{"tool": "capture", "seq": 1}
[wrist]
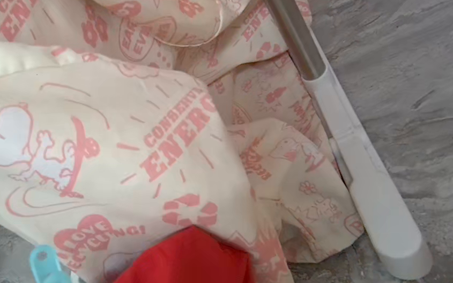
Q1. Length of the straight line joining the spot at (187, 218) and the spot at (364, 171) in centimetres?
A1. roughly 22.8 cm

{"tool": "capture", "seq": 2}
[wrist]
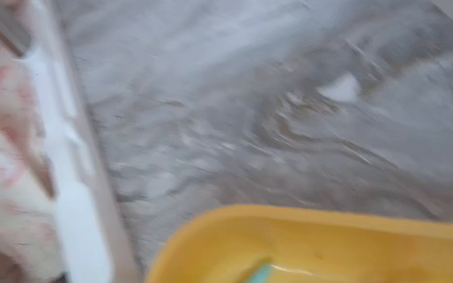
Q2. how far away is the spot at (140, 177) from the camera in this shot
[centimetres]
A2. 28.3 cm from the camera.

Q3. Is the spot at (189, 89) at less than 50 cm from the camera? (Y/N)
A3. Y.

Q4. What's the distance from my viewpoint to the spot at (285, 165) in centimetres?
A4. Maybe 26.7 cm.

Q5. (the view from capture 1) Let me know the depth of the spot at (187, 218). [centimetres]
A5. The depth is 18.9 cm.

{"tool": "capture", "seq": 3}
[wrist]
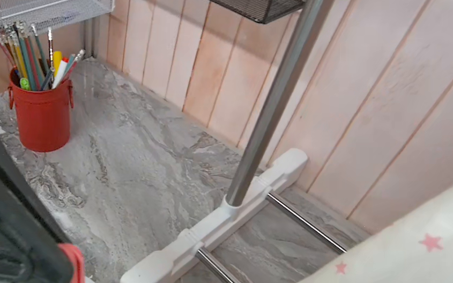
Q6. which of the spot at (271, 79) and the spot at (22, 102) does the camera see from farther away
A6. The spot at (271, 79).

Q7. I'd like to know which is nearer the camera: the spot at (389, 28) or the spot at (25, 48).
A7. The nearer one is the spot at (25, 48).

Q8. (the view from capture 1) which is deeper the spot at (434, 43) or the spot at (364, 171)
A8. The spot at (434, 43) is further away.

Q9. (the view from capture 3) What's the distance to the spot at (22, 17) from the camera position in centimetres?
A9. Roughly 56.7 cm from the viewpoint.

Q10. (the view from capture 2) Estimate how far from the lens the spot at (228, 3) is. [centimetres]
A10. The camera is 33.7 cm from the spot at (228, 3).

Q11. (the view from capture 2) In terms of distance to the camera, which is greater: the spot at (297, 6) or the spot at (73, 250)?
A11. It would be the spot at (297, 6).

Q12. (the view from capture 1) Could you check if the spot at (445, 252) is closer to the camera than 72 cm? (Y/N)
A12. Y.

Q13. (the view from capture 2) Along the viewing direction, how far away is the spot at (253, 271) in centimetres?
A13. The spot at (253, 271) sits about 23.2 cm away.

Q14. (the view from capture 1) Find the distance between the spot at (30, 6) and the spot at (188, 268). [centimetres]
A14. That's roughly 17.8 cm.

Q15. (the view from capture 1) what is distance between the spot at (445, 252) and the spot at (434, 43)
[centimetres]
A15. approx 21.3 cm

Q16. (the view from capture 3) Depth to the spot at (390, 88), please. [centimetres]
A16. The camera is 58.7 cm from the spot at (390, 88).

